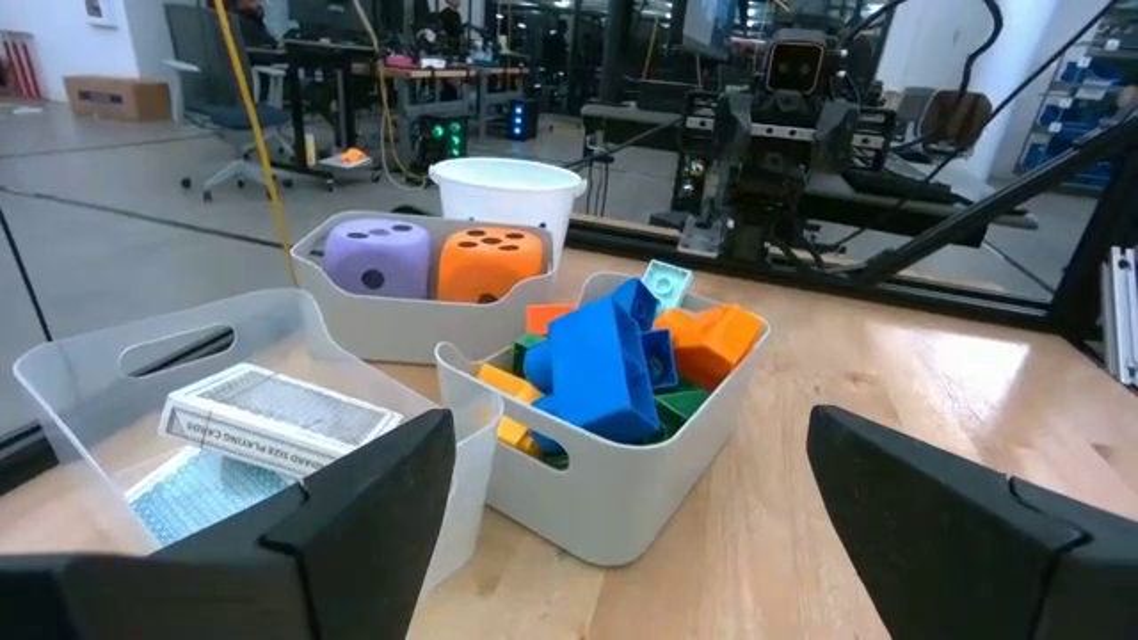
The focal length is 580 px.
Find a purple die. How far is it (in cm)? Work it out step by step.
Pixel: (377, 258)
Edge pixels: (323, 250), (435, 259)
Apparent span = √((435 - 323)² + (259 - 250)²) = 112 px
Real span ≈ 8.5 cm
Distance = focal length · real span / apparent span = 580 · 8.5 / 112 = 44.0 cm
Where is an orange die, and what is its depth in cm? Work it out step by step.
Pixel: (489, 262)
Edge pixels: (438, 264), (544, 264)
Apparent span = 544 - 438 = 106 px
Real span ≈ 8.4 cm
Distance = focal length · real span / apparent span = 580 · 8.4 / 106 = 46.0 cm
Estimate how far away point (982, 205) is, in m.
0.632
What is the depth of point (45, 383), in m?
0.265
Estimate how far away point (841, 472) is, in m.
0.094
